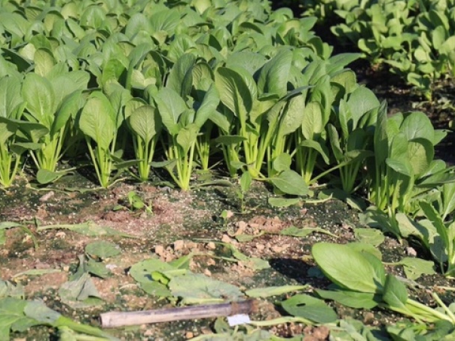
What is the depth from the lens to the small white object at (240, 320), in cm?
232.4
